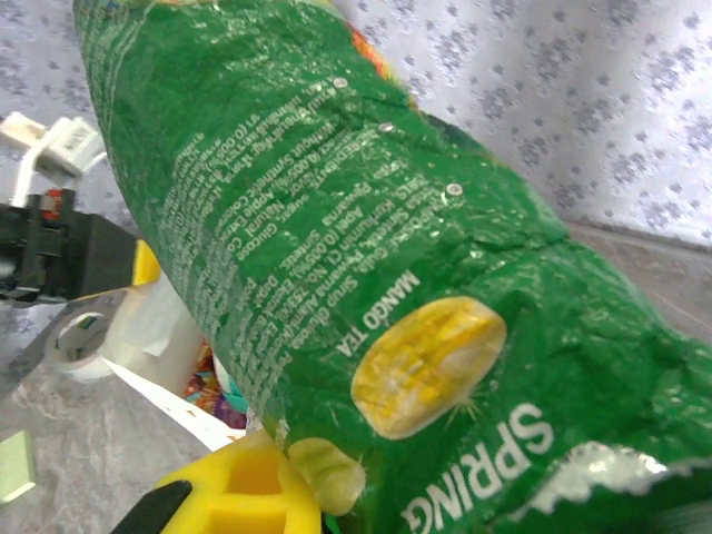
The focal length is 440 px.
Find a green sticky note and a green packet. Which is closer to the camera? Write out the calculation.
Green sticky note: at (18, 447), depth: about 54.8 cm
Green packet: at (456, 369), depth: about 5.5 cm
Compare the depths: 5.5 < 54.8
Answer: green packet
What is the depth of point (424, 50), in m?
0.547
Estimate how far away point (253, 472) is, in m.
0.067
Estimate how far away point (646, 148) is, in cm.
51.1
